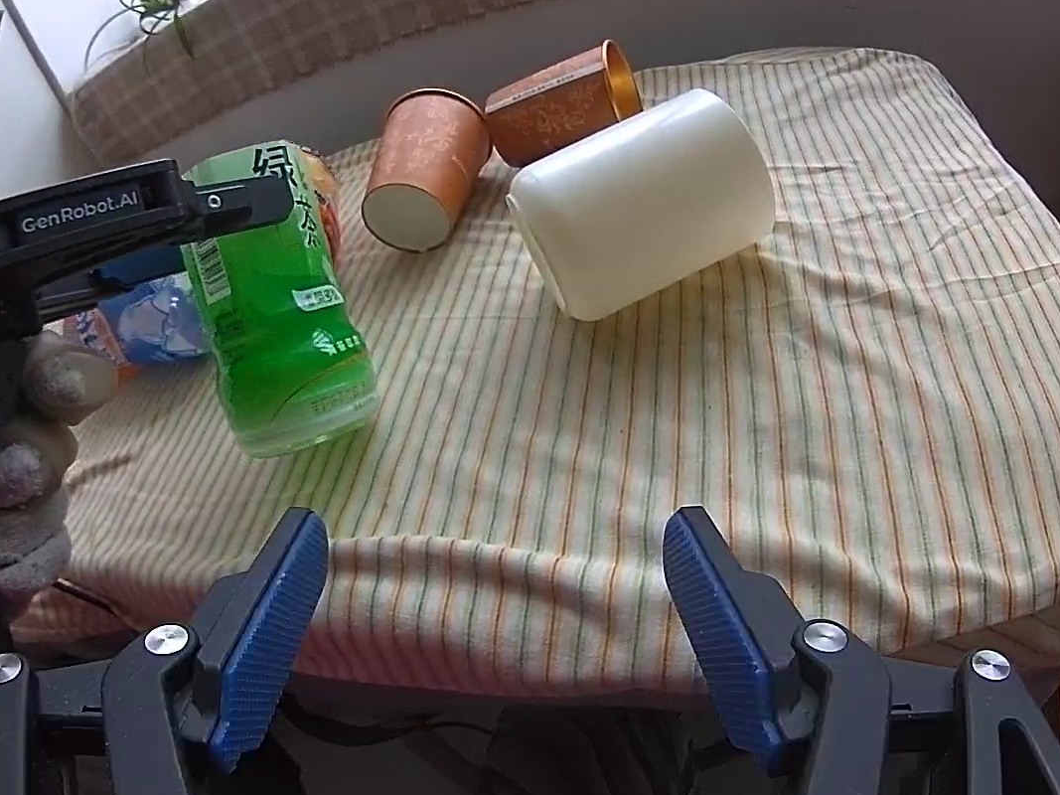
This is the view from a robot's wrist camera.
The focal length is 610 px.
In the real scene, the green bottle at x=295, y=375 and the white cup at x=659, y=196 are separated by fifteen centimetres, point to point.
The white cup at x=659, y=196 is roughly seven centimetres across.
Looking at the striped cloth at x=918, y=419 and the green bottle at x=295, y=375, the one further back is the green bottle.
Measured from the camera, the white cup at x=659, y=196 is twenty-two centimetres away.
